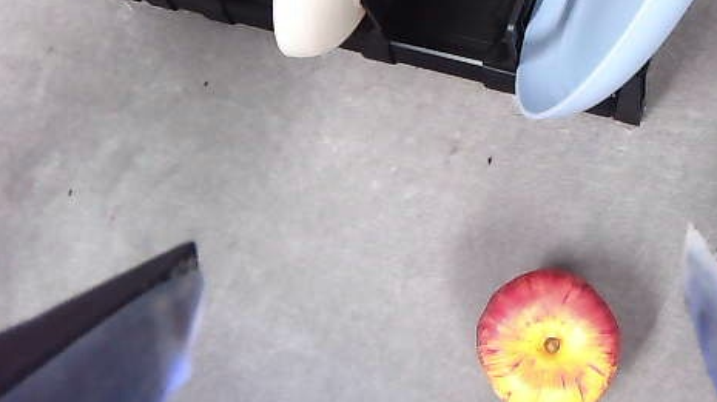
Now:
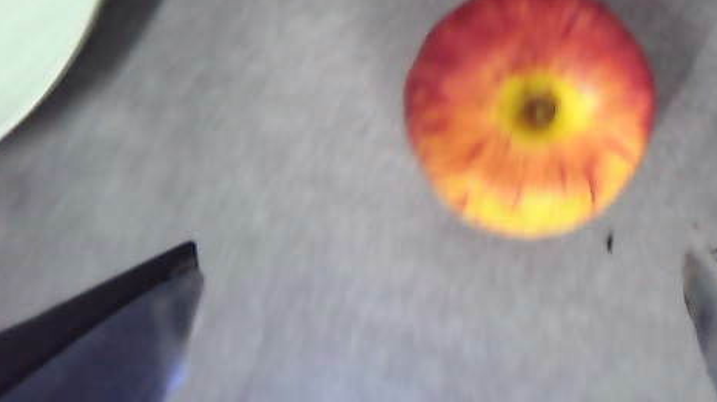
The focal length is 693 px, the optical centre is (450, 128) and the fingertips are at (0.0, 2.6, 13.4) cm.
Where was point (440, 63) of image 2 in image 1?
[496, 315]
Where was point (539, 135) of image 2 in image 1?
[551, 358]
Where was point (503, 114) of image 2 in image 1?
[531, 345]
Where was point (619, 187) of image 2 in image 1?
[598, 392]
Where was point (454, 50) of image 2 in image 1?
[504, 307]
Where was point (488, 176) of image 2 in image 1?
[522, 380]
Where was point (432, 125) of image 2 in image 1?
[492, 349]
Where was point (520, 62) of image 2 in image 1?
[539, 316]
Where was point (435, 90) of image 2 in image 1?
[493, 329]
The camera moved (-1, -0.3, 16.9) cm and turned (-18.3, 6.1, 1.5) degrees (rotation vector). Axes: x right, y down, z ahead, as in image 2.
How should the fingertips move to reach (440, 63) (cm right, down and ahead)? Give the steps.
Match in image 1: (496, 315)
Lens distortion: small
Without the rotation = (496, 315) rotated by (18.3, -6.1, -1.5) degrees = (423, 89)
Parallax in y = 89 - 63 = 26 px
Pixels from centre = 89 - 128 = -39 px
Depth = (focal length * move down - pixels from centre * move ahead) / parallax = (693 * (-0.3) - (-39) * 16.9) / 26 = (-207.9 - (-659.1)) / 26 = 451.2 / 26 = 17.4 cm
Right of the camera = (x - centre x) * depth / focal length = (440 - 450) * 17.4 / 693 = -0.3 cm
Down from the camera = (y - centre y) * depth / focal length = (63 - 128) * 17.4 / 693 = -1.6 cm
From the fingertips = (right, down, depth) - fingertips = (-0.3, -1.6, 17.4) - (0.0, 2.6, 13.4) = (-0.3, -4.2, 4.0) cm
Between the fingers? no
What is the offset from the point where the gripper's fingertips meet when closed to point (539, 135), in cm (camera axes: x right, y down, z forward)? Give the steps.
Match in image 1: (551, 358)
Lens distortion: small
Without the rotation = (551, 358) rotated by (18.3, -6.1, -1.5) degrees = (476, 126)
Parallax in x = 476 - 539 = -63 px
Pixels from centre = 476 - 450 = 26 px
Depth = (focal length * move right - pixels from centre * move ahead) / parallax = (693 * (-1) - 26 * 16.9) / (-63) = (-693 - 439.4) / (-63) = -1132.4 / (-63) = 18.0 cm
Right of the camera = (x - centre x) * depth / focal length = (539 - 450) * 18.0 / 693 = 2.3 cm
Down from the camera = (y - centre y) * depth / focal length = (135 - 128) * 18.0 / 693 = 0.2 cm
From the fingertips = (right, down, depth) - fingertips = (2.3, 0.2, 18.0) - (0.0, 2.6, 13.4) = (2.3, -2.4, 4.6) cm
Between the fingers? no
